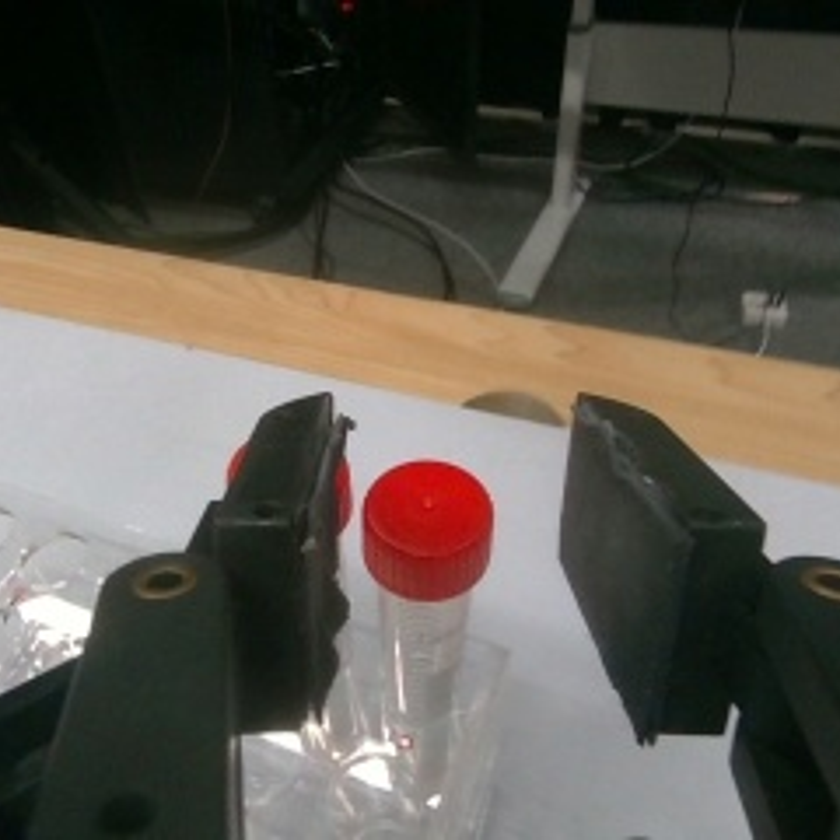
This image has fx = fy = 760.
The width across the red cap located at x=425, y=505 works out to 1.9cm.
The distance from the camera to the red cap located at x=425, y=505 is 12.0cm.
